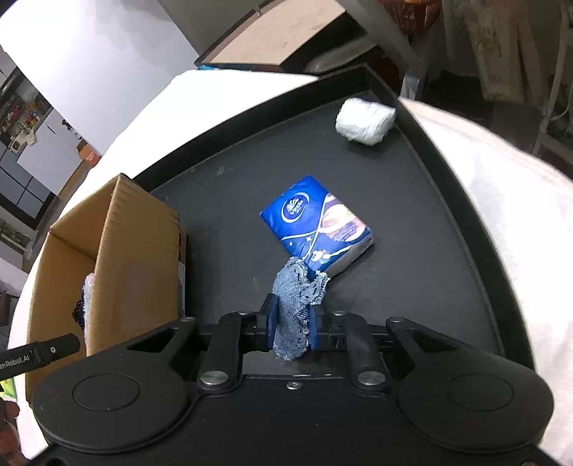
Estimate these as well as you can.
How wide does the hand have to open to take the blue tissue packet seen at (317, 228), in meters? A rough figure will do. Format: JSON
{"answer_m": 0.05}
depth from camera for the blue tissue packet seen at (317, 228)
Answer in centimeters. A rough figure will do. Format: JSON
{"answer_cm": 17}
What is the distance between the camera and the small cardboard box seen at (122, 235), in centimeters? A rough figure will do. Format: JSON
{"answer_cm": 15}
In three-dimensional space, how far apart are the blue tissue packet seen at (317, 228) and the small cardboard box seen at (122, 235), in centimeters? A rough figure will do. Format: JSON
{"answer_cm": 13}
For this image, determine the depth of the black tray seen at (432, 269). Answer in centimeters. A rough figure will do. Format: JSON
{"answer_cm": 15}
